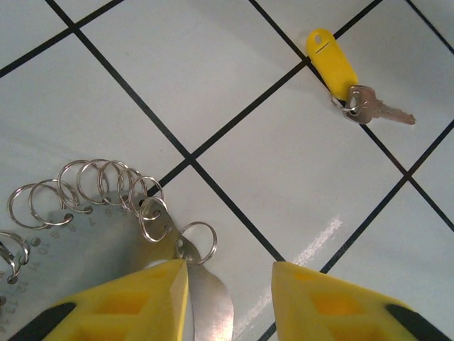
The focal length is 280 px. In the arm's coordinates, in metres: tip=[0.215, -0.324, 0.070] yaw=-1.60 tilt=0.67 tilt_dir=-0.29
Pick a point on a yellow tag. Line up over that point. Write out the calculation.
Yellow tag: at (332, 61)
Going straight down, the gripper lands at: (206, 255)
Offset right in the picture ≈ 0.077 m
Offset up in the picture ≈ 0.117 m
Picture right, in the arm's axes = (cos(yaw), sin(yaw)) = (cos(-1.60), sin(-1.60)) = (-0.029, -1.000)
Picture up, in the arm's axes = (-sin(yaw), cos(yaw)) = (1.000, -0.029)
Move = offset right × picture right + offset up × picture up = 0.077 × (-0.029, -1.000) + 0.117 × (1.000, -0.029) = (0.115, -0.080) m
Goal = tip + move = (0.215, -0.324) + (0.115, -0.080) = (0.330, -0.404) m
Distance to move = √(0.115² + (-0.080)²) = 0.140 m
Lined up already (within 0.02 m)? 0.140 ≥ 0.02, so no
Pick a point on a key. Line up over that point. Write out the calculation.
Key: at (376, 108)
Going straight down, the gripper lands at: (206, 255)
Offset right in the picture ≈ 0.109 m
Offset up in the picture ≈ 0.090 m
Picture right, in the arm's axes = (cos(yaw), sin(yaw)) = (cos(-1.60), sin(-1.60)) = (-0.029, -1.000)
Picture up, in the arm's axes = (-sin(yaw), cos(yaw)) = (1.000, -0.029)
Move = offset right × picture right + offset up × picture up = 0.109 × (-0.029, -1.000) + 0.090 × (1.000, -0.029) = (0.087, -0.112) m
Goal = tip + move = (0.215, -0.324) + (0.087, -0.112) = (0.302, -0.436) m
Distance to move = √(0.087² + (-0.112)²) = 0.142 m
Lined up already (within 0.02 m)? 0.142 ≥ 0.02, so no
